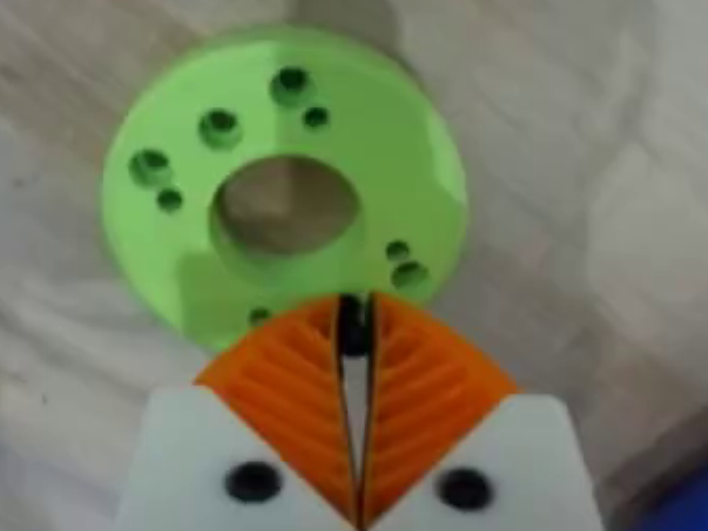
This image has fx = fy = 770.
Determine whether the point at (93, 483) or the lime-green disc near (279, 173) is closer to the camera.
lime-green disc near (279, 173)
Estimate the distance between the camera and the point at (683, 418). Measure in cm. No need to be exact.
26
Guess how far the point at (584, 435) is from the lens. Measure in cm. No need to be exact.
26
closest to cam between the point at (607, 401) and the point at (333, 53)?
point at (333, 53)
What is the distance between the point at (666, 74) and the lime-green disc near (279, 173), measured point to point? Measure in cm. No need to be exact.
10
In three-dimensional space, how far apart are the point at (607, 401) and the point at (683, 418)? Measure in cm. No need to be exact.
3
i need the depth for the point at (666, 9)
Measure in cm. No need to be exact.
19
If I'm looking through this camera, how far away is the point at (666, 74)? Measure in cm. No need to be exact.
20
